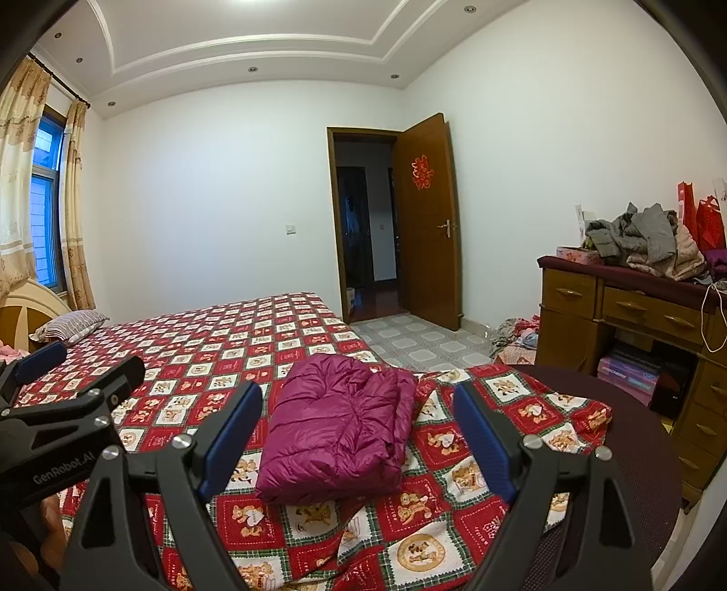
Of the spot at pixel (391, 116) and the spot at pixel (296, 84), the one nearer the lens is the spot at pixel (296, 84).
The distance of the open door at (427, 218) from the floor at (431, 338) is about 1.21 m.
The distance from the camera to the spot at pixel (494, 443) is 0.08 m.
